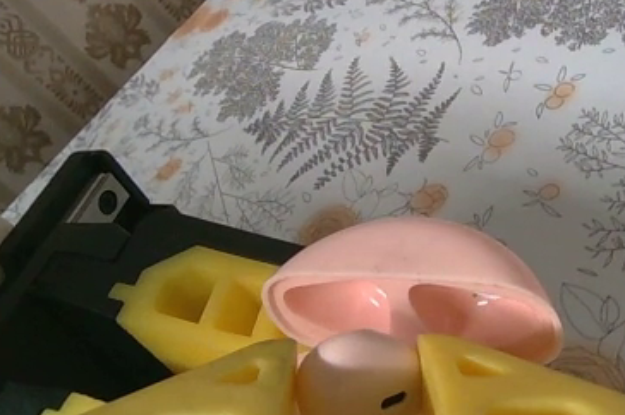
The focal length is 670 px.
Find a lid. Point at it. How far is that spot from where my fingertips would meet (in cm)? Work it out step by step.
Where the fingertips would meet: at (358, 369), depth ≈ 9.3 cm
Lid: at (411, 276), depth ≈ 9.6 cm
Ahead = object depth − fingertip depth = 9.6 − 9.3 = 0.3 cm
Right of the fingertips ≈ 0.8 cm
Down from the fingertips ≈ -1.2 cm
Total distance = √(ahead² + right² + down²) = √(0.3² + 0.8² + (-1.2)²) = 1.5 cm
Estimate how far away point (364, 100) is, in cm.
39.6
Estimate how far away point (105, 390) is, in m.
0.14
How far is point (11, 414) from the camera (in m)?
0.12
